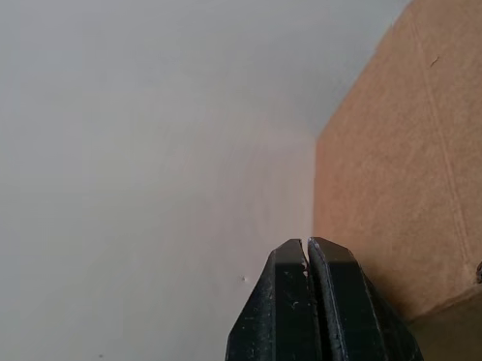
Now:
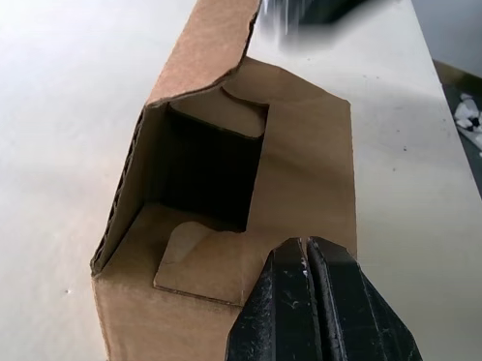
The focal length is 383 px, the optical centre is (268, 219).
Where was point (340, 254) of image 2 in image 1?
on the gripper
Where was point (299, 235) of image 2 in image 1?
moved
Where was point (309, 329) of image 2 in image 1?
on the gripper
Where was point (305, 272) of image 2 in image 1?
on the gripper
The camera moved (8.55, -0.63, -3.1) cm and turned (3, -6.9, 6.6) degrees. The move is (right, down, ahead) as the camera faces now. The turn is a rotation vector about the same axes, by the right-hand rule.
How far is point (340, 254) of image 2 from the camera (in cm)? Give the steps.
Match in image 1: it moves with the camera, so can't triangulate
Estimated depth ≈ 8.1 cm
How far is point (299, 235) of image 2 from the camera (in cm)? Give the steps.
Match in image 1: it moved, so can't triangulate
Estimated depth ≈ 10.9 cm
